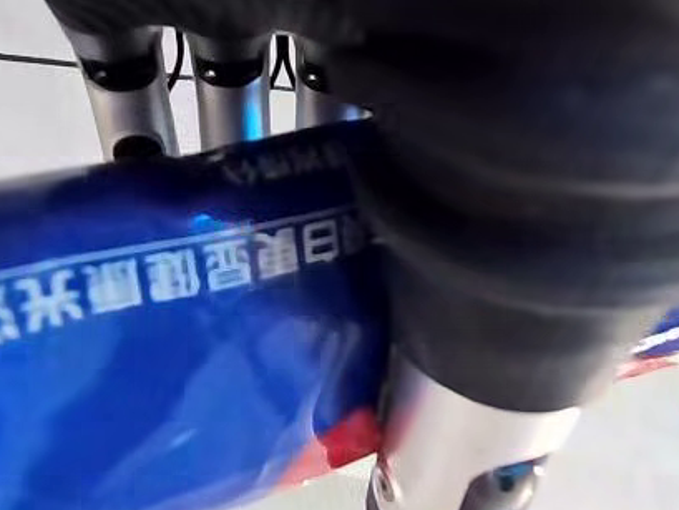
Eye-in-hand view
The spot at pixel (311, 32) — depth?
The spot at pixel (311, 32) sits about 2.7 inches away.
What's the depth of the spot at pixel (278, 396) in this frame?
Around 3.1 inches.
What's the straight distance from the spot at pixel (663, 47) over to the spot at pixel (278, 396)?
roughly 2.5 inches
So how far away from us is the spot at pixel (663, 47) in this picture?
Approximately 1.9 inches.
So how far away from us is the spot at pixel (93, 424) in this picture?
2.6 inches, roughly.
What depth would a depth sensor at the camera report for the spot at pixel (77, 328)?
The spot at pixel (77, 328) sits about 2.5 inches away.
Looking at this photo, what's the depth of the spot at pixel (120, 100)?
About 4.2 inches from the camera.
